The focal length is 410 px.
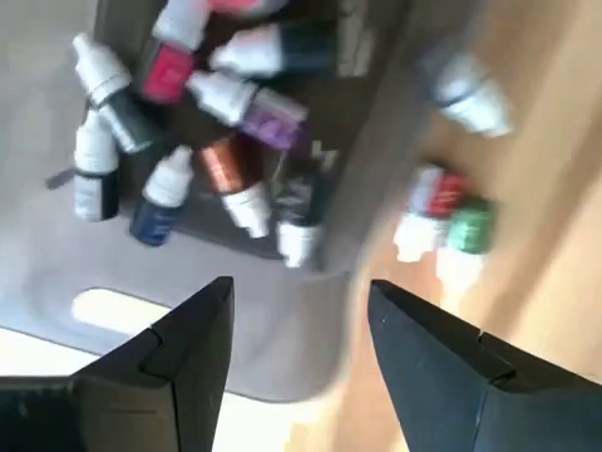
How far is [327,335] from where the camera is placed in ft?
0.745

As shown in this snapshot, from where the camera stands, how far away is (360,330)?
0.741 ft

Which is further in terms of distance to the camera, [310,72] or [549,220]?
[549,220]

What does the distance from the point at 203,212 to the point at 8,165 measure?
9.8 cm

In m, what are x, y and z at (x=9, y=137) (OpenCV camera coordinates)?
(-0.137, -0.042, 0.181)

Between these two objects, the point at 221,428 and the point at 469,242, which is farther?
the point at 221,428

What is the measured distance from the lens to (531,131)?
7.17 inches

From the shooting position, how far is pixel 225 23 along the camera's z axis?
15.7 cm

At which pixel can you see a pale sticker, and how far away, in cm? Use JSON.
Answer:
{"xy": [113, 308], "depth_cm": 22.0}

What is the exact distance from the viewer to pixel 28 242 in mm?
203

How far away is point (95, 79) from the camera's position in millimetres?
157

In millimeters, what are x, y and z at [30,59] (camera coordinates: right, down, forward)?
(-117, -72, 167)

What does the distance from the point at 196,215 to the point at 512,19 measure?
15.7cm

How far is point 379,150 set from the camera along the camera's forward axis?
7.28 inches

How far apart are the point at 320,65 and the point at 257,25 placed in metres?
0.029

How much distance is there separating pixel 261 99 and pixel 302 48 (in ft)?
0.081

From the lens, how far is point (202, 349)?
0.225 ft
